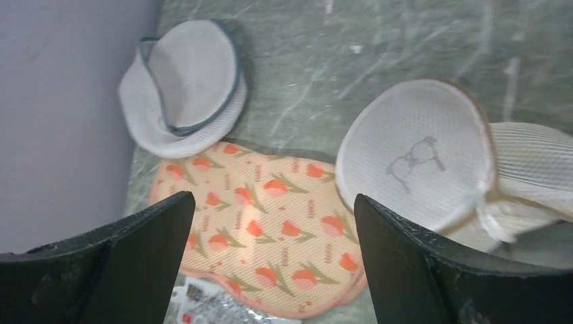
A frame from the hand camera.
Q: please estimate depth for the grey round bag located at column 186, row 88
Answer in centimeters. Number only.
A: 42.2
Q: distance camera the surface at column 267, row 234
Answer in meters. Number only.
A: 0.357
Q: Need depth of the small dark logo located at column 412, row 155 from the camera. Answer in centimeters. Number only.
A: 29.1
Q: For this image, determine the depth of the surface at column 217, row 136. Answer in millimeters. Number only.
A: 397
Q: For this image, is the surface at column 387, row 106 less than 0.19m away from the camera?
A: no
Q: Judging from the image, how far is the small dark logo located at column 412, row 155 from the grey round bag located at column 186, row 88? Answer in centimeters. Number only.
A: 31.8
